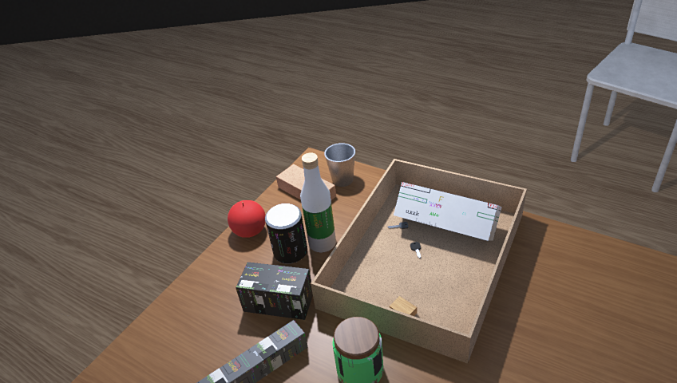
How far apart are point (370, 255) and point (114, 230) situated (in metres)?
1.864

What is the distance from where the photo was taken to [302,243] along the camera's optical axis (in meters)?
1.161

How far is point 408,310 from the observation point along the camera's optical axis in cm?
103.7

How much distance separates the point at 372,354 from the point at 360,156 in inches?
81.90

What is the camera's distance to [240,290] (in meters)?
1.051

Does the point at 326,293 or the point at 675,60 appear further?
the point at 675,60

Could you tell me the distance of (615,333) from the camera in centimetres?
98.7

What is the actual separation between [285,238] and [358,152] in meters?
1.866

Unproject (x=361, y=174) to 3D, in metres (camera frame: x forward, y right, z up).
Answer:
(1.384, 0.056, 0.042)

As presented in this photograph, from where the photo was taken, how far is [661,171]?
2.462m

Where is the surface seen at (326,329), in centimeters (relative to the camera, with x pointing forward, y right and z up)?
(104.6, -2.2, -25.7)

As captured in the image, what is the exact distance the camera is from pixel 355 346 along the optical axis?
891mm

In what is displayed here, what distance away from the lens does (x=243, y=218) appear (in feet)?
3.936

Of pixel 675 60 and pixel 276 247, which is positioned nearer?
pixel 276 247

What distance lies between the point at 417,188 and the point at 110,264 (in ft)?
5.893

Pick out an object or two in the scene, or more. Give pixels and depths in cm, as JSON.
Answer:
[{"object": "block", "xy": [404, 306], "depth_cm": 104.4}, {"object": "cup", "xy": [343, 168], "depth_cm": 130.9}, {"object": "can", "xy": [287, 233], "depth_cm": 111.8}, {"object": "bottle", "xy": [317, 207], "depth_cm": 111.2}]

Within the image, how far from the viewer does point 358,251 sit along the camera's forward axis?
118.5 cm
